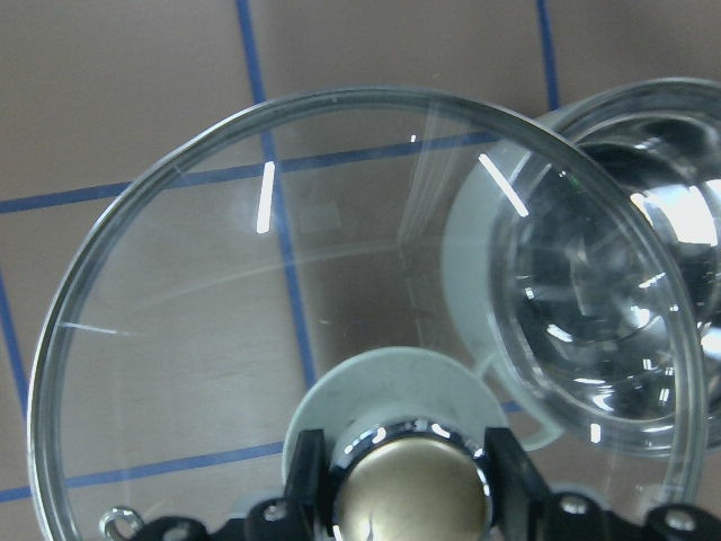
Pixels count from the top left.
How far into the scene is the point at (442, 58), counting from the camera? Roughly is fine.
0.43 m
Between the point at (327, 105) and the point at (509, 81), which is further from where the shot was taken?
The point at (509, 81)
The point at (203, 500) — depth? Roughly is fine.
0.45 m
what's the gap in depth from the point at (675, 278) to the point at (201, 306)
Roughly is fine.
0.24 m
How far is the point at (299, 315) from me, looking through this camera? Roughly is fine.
0.44 m
